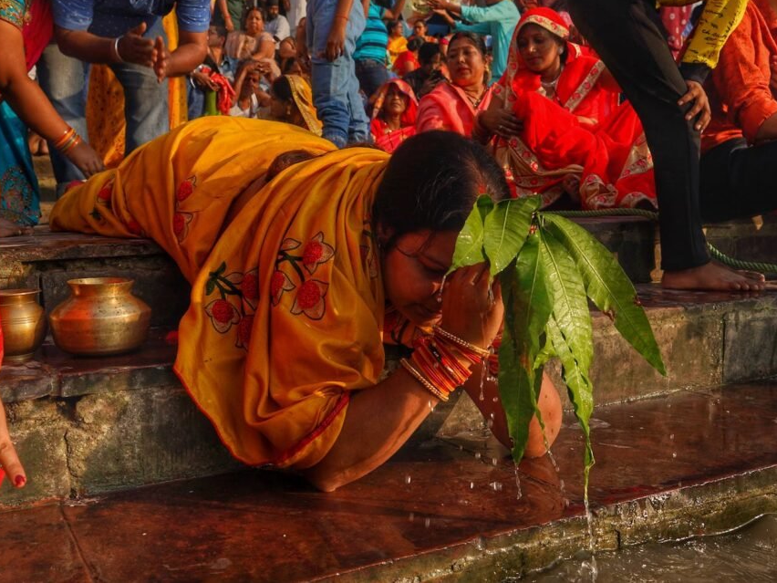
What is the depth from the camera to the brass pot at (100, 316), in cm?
267.6
